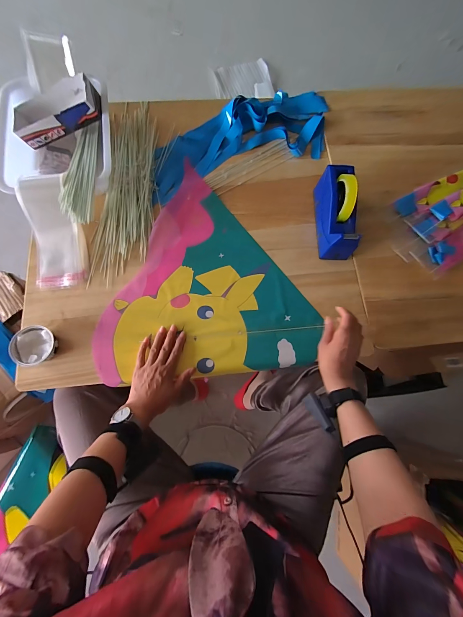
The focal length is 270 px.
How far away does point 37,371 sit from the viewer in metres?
0.562

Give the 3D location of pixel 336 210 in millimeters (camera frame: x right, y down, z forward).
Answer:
(241, -223, 610)

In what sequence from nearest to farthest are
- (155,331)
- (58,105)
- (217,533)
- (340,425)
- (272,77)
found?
(217,533) < (340,425) < (155,331) < (58,105) < (272,77)

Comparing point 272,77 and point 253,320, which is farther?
point 272,77

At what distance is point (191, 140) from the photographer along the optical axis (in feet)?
2.415

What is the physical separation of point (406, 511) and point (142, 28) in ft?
8.475

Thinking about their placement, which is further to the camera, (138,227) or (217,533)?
(138,227)

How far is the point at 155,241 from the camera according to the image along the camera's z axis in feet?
2.121

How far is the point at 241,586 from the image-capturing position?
0.206 meters

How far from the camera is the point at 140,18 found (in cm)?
170.9

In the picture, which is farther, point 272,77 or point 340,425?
point 272,77

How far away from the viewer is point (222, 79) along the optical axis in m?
1.575

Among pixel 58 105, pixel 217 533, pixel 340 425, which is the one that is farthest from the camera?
pixel 58 105

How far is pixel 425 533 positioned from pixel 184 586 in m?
0.279

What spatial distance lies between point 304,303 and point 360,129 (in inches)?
22.11

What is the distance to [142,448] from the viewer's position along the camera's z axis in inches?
18.05

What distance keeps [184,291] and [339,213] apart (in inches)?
15.71

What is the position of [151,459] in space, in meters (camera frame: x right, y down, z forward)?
(-0.143, 0.272, 0.480)

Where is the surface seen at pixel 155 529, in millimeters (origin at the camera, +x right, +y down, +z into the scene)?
(-107, 313, 378)

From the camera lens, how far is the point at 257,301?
63.2cm

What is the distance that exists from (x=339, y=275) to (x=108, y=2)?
237.1cm

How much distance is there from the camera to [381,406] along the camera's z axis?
1642 millimetres

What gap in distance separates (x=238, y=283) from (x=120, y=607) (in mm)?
533
